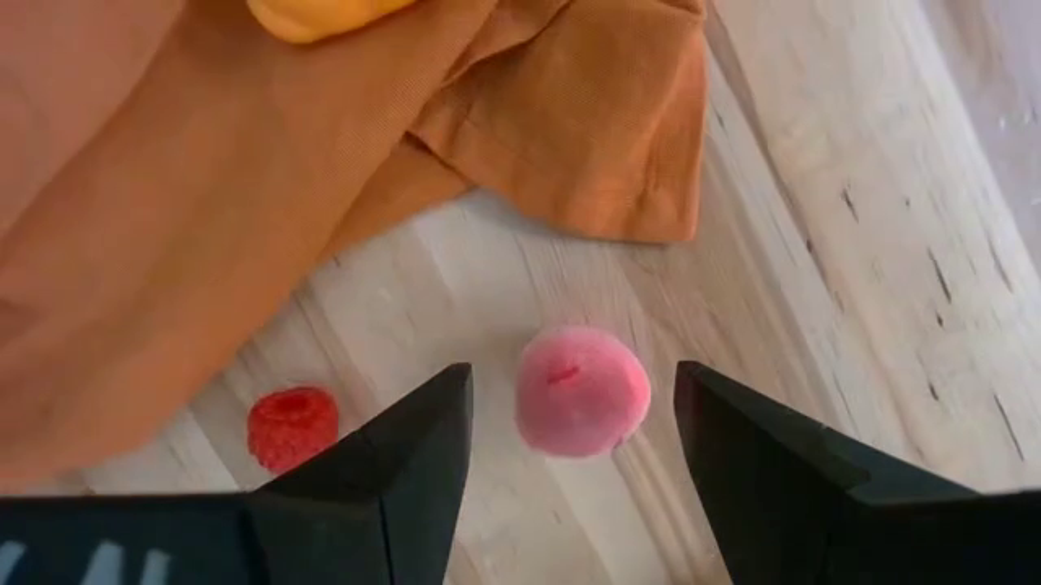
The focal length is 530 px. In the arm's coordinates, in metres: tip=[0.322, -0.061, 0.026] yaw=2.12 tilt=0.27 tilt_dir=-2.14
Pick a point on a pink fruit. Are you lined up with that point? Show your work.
Pink fruit: pixel (581, 392)
Going straight down, the gripper lands at: (583, 376)
Offset right in the picture ≈ -0.001 m
Offset up in the picture ≈ -0.003 m
Picture right, in the arm's axes = (cos(yaw), sin(yaw)) = (cos(2.12), sin(2.12)) = (-0.522, 0.853)
Picture up, in the arm's axes = (-sin(yaw), cos(yaw)) = (-0.853, -0.522)
Move = offset right · picture right + offset up · picture up = -0.001 · (-0.522, 0.853) + (-0.003) · (-0.853, -0.522) = (0.003, 0.001) m
New position = tip + move = (0.322, -0.061) + (0.003, 0.001) = (0.325, -0.060) m
Distance to move = √(0.003² + 0.001²) = 0.003 m
Lined up (within 0.02 m)? 0.003 < 0.02, so yes
